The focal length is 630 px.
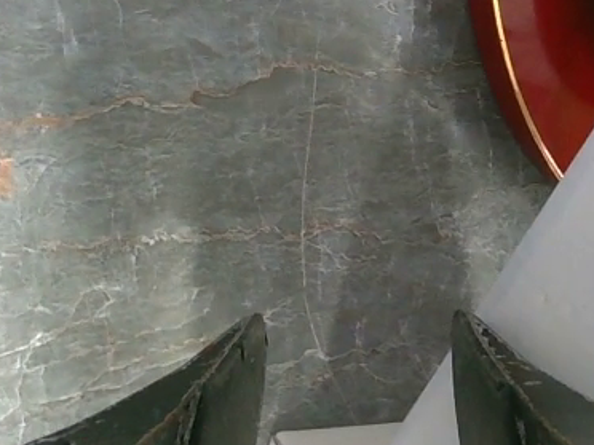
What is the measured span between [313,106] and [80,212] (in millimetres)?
90

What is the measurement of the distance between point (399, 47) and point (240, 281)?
11.0 centimetres

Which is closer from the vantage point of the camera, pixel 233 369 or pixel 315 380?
pixel 233 369

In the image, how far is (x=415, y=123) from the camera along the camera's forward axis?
25.3 cm

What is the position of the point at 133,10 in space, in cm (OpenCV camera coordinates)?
(-5.2, -6.8, 20.9)

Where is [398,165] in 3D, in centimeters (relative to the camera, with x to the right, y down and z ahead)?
(4.1, -2.3, 25.3)

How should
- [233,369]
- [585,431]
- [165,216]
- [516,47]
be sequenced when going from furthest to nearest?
[516,47] → [165,216] → [233,369] → [585,431]

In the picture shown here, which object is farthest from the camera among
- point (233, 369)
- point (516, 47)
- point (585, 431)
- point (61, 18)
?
point (516, 47)

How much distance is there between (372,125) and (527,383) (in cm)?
16.6

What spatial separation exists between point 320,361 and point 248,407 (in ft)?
0.449

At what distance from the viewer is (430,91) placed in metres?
0.252

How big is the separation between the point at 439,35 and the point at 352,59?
4.0 centimetres

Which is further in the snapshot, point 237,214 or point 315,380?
point 315,380

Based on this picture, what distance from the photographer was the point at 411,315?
26.9 cm

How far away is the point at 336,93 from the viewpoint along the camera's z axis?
0.782 ft

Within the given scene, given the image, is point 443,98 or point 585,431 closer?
point 585,431

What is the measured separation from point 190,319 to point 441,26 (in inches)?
5.93

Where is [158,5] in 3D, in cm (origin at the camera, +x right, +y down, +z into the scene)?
(-4.4, -7.0, 21.1)

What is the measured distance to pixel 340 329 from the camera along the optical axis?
25.8 cm

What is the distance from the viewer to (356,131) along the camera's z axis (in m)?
0.244

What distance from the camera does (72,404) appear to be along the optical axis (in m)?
0.224

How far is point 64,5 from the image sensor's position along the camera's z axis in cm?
20.2

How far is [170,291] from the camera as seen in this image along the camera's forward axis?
229 mm
